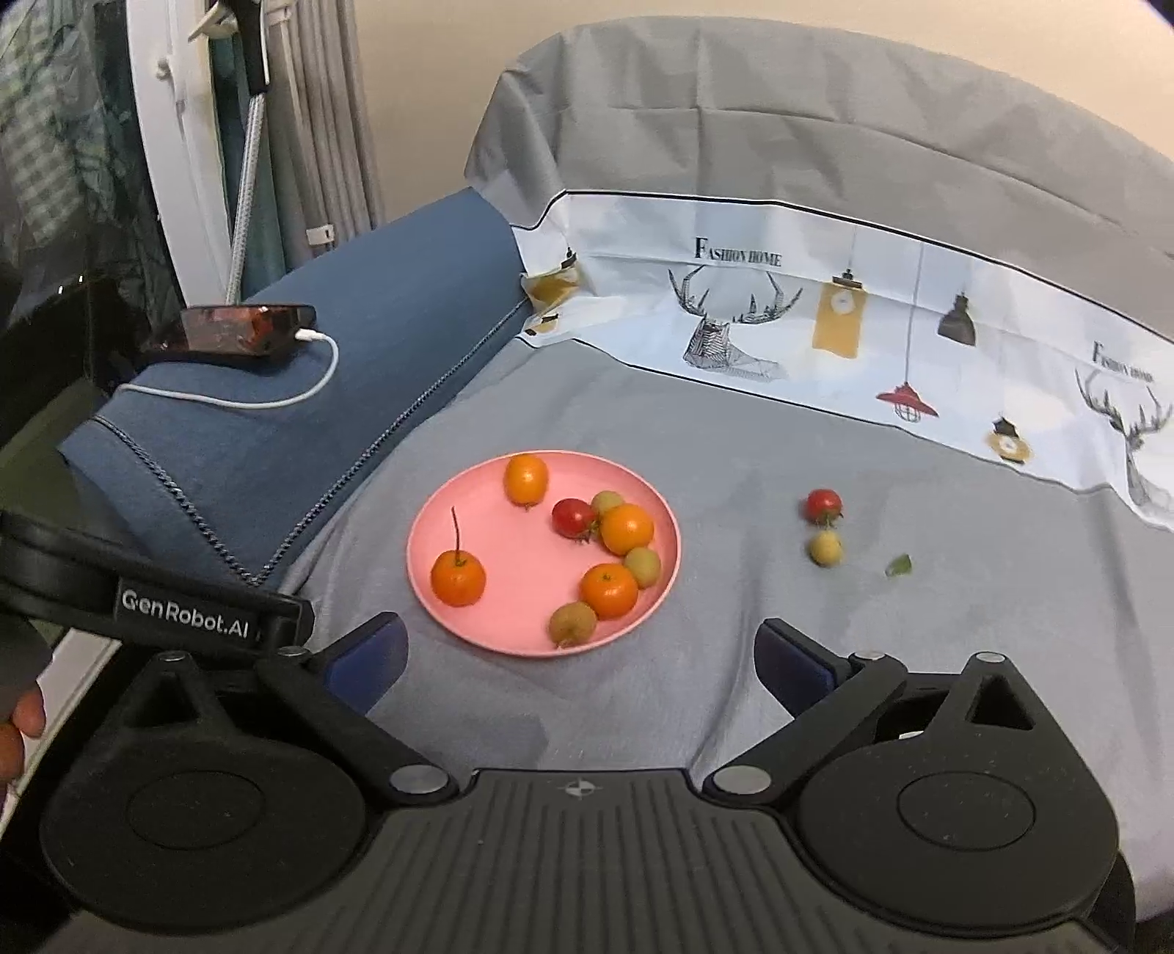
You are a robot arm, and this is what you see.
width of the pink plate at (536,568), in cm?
It measures about 19.6 cm.
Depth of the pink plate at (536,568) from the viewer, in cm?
It's roughly 40.1 cm from the lens.
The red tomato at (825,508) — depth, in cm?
Approximately 42.2 cm.
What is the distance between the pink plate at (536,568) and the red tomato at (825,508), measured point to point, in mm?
Best guess: 239 mm.
